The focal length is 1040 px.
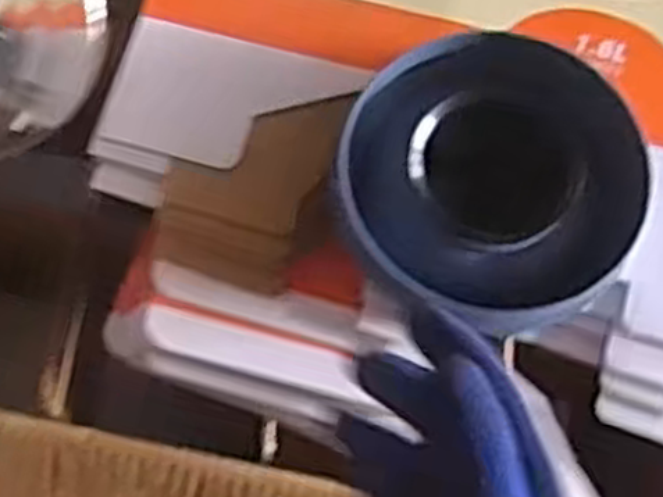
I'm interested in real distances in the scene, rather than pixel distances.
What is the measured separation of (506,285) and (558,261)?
2.3 centimetres

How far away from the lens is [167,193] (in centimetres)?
49.5

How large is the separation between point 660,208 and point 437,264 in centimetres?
11.2

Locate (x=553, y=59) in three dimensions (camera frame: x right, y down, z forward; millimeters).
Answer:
(94, -82, 475)

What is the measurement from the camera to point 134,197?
0.508 m

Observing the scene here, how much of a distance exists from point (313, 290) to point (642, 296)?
145 millimetres

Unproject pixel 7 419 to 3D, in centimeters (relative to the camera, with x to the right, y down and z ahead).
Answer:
(-16.8, 9.0, 52.6)

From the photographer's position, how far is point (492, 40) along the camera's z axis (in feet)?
1.563

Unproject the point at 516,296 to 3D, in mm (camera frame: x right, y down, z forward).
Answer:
(76, 20, 459)

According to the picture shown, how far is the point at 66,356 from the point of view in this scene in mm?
578

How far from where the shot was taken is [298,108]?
50.4 cm

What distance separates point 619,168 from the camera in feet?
1.532

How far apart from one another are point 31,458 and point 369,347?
0.770 ft

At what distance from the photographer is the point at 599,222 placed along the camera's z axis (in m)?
0.462

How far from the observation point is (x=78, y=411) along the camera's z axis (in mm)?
730

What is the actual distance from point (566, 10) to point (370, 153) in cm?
13.4

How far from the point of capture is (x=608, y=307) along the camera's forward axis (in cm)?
48.8
